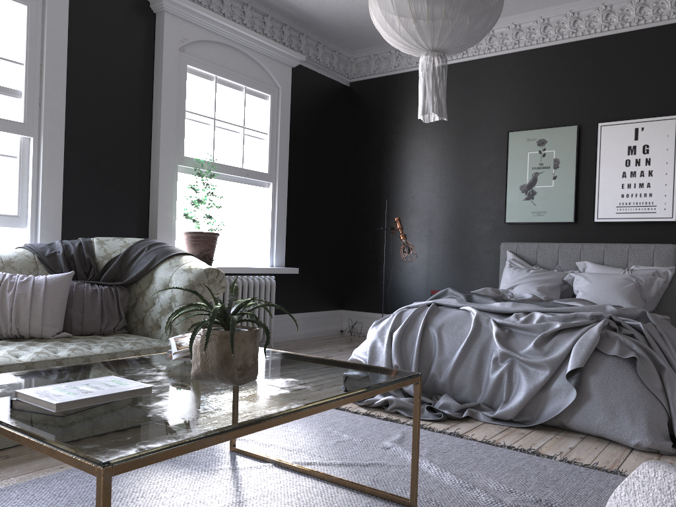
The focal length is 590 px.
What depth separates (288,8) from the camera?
6753 millimetres

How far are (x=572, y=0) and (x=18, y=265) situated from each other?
19.6ft

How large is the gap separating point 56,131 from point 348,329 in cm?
461

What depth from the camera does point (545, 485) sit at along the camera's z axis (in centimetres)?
273

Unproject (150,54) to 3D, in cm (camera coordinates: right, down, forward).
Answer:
(-179, -201, 557)

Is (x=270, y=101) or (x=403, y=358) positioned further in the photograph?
(x=270, y=101)

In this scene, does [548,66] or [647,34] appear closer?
[647,34]

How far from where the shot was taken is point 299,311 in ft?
24.6

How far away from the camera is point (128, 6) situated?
5.37 m

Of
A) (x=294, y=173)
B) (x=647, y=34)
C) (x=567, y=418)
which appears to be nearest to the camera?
(x=567, y=418)

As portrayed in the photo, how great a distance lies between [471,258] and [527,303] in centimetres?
267

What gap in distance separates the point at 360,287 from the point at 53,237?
4.26 m

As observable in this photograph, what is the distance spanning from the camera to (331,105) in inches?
311

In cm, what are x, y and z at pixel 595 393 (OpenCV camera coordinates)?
(156, 77, 353)

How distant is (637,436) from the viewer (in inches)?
130

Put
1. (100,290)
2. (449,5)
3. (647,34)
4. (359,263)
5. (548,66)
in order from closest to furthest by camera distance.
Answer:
(449,5) < (100,290) < (647,34) < (548,66) < (359,263)

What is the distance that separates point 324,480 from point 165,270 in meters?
2.11

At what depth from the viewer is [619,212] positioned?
6.10 meters

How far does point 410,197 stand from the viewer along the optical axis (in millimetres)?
7618

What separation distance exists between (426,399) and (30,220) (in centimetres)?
334

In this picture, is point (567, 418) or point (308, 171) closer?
point (567, 418)

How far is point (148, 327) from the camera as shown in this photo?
4137mm

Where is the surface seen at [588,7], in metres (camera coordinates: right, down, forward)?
(2.69, -2.76, 6.28)
